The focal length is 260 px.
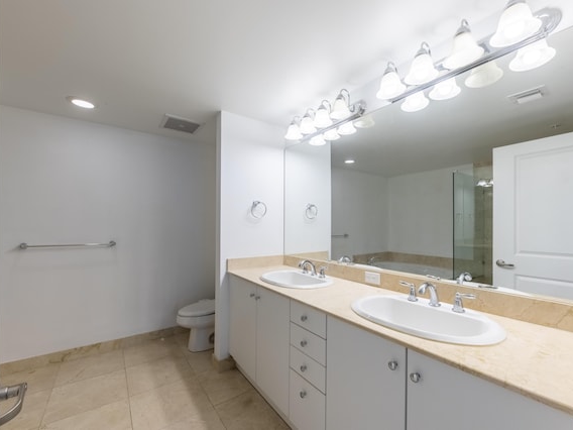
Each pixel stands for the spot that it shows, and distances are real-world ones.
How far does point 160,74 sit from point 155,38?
1.13 ft

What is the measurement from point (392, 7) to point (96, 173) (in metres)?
2.77

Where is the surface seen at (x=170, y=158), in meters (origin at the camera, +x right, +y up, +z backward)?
(-1.29, 0.63, -2.95)

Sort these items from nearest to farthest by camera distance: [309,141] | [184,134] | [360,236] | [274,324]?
[274,324], [360,236], [309,141], [184,134]

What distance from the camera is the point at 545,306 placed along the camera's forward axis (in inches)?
40.6

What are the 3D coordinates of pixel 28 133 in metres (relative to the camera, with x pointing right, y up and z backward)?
(-2.20, 0.69, -2.29)

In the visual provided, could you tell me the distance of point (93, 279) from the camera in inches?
100

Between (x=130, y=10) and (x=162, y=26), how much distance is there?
0.14 m

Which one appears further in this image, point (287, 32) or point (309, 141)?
point (309, 141)

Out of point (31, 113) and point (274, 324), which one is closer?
point (274, 324)

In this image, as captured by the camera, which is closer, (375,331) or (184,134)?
(375,331)

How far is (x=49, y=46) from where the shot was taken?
147cm

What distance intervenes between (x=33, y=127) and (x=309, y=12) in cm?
255

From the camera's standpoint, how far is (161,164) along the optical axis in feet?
9.51

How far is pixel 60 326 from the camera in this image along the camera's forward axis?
2.38 m

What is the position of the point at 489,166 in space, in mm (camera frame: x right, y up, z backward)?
(996, 238, -1230)

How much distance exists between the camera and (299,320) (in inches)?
56.0

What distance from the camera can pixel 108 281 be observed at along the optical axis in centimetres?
261

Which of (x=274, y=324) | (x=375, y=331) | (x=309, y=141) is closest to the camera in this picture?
(x=375, y=331)

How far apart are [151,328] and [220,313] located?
1.11 meters

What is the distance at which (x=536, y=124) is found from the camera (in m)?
1.10

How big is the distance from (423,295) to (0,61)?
111 inches

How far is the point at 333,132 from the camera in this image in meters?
2.09
